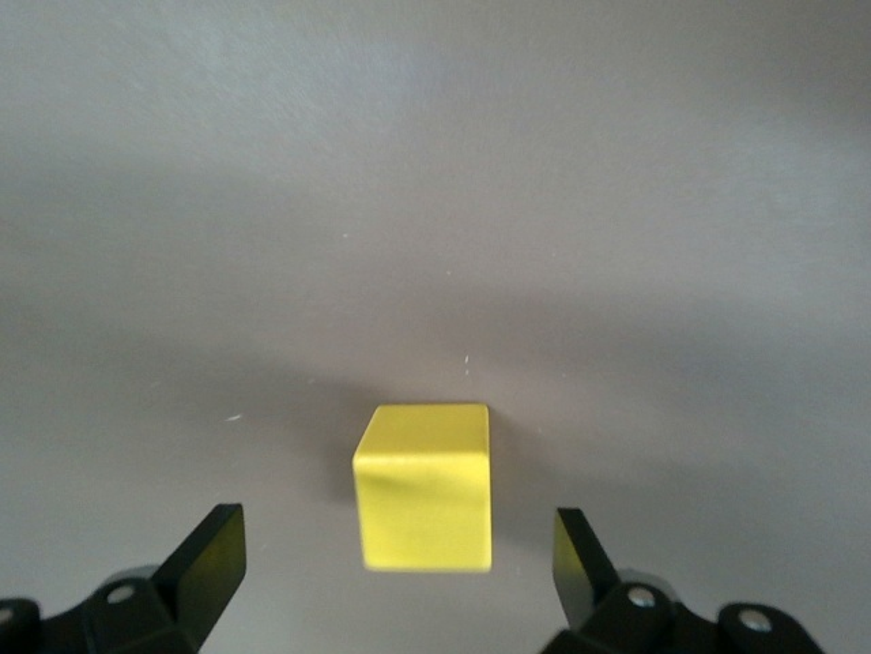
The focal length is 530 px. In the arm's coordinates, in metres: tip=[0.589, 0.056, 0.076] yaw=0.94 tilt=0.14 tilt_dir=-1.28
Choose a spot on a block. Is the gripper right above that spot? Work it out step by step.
Block: at (422, 457)
Where the gripper would land: (414, 476)
Gap right in the picture ≈ 0.003 m
Gap up in the picture ≈ 0.007 m
Picture right, in the arm's axes = (cos(yaw), sin(yaw)) = (cos(0.94), sin(0.94)) = (0.590, 0.808)
Picture up, in the arm's axes = (-sin(yaw), cos(yaw)) = (-0.808, 0.590)
Move = gap right × picture right + gap up × picture up = 0.003 × (0.590, 0.808) + 0.007 × (-0.808, 0.590) = (-0.004, 0.007) m
Target = tip + move = (0.589, 0.056) + (-0.004, 0.007) = (0.585, 0.063) m
Distance to move = √((-0.004)² + 0.007²) = 0.008 m
Lined up (within 0.02 m)? 0.008 < 0.02, so yes
